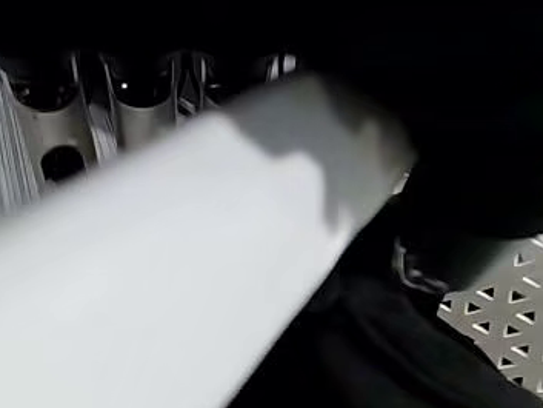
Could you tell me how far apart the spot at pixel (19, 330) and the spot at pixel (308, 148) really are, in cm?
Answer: 4.9
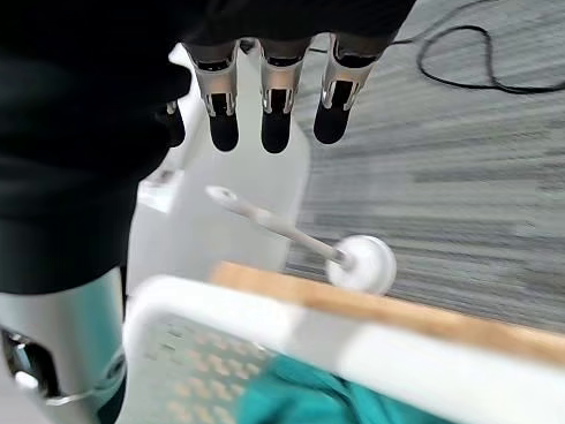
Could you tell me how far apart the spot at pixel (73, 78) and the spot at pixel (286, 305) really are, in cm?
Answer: 16.4
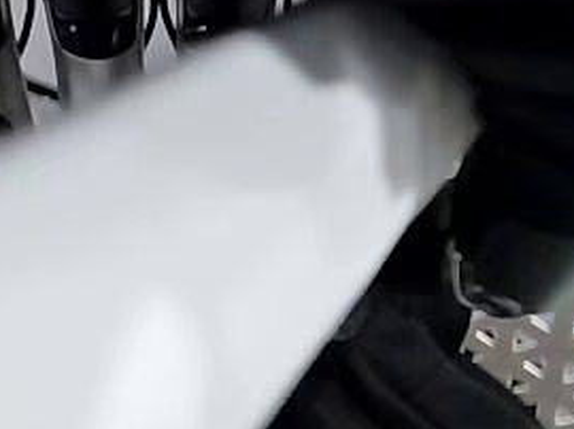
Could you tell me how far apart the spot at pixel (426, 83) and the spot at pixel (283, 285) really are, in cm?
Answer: 3.0
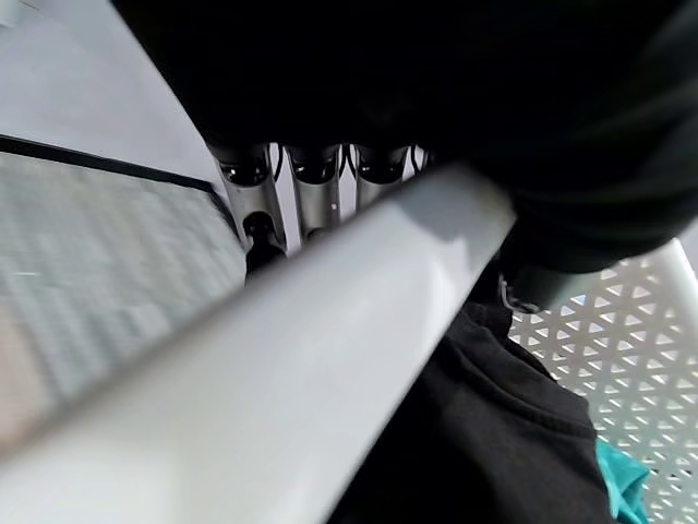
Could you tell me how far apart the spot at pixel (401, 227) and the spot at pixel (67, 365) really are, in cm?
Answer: 86.1
